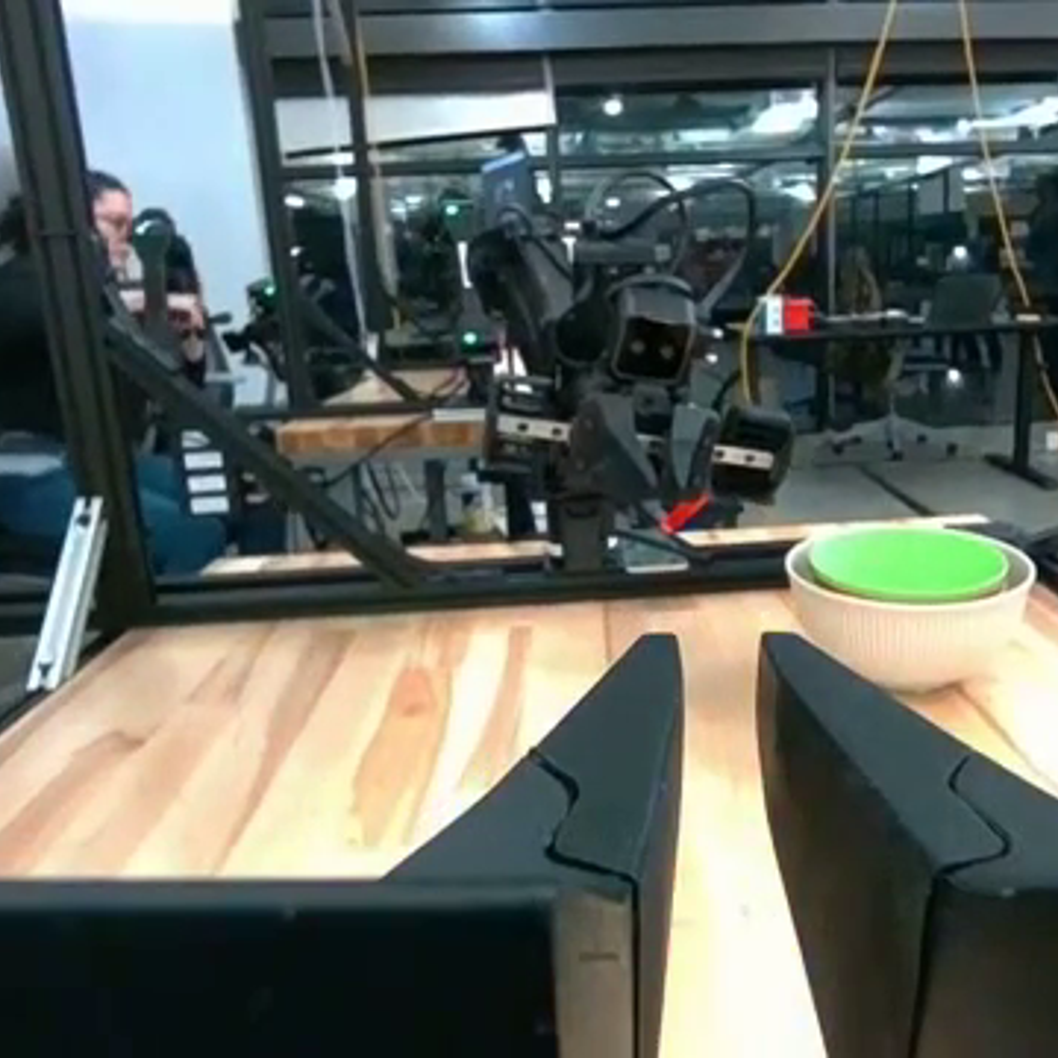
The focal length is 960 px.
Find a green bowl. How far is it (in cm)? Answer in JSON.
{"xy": [894, 562], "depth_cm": 64.4}
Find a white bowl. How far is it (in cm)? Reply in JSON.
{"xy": [915, 645], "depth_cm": 56.0}
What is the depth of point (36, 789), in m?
0.514
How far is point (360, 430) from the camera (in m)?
1.757
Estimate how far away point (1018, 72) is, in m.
4.513
